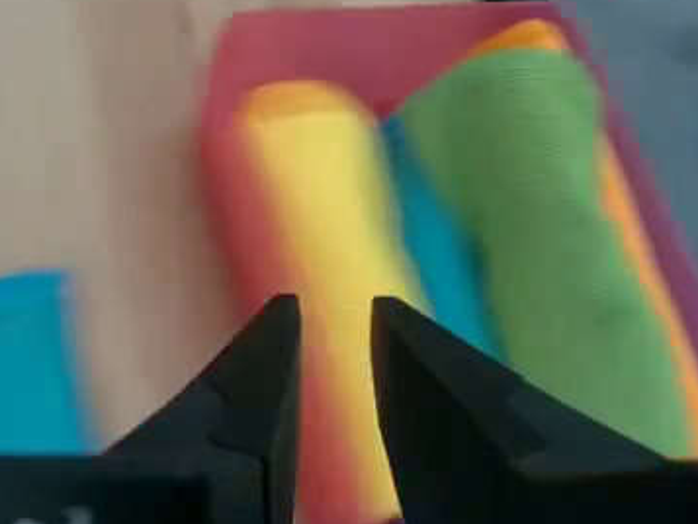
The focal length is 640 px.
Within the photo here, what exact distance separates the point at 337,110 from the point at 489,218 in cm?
7.2

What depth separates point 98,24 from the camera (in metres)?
0.26

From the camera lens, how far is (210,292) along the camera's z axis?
0.829 feet

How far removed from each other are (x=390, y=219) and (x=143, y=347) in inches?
4.13

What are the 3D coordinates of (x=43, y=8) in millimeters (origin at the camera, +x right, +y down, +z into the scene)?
(-130, -108, 251)

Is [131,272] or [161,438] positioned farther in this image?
[131,272]

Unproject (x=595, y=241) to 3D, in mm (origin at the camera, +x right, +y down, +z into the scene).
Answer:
(87, -8, 242)

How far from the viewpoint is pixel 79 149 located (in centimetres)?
24.2

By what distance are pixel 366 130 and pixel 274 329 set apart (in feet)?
0.55

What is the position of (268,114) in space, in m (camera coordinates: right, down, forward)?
(-0.029, -0.053, 0.226)

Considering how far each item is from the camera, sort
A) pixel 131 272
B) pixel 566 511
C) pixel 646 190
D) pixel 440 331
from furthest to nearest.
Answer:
pixel 646 190 > pixel 131 272 > pixel 440 331 > pixel 566 511

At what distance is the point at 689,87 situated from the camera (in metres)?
2.23

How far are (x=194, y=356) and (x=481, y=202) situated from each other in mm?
127

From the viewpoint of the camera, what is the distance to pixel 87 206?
237mm

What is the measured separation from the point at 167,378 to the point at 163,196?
74 mm

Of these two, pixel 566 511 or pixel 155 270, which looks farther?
pixel 155 270

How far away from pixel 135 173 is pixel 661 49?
2.38 metres

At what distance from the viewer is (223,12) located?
29.8cm

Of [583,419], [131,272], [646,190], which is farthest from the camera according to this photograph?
[646,190]

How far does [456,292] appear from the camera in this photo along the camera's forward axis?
0.850 ft

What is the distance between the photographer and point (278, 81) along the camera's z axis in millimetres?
239

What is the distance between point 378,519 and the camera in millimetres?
209
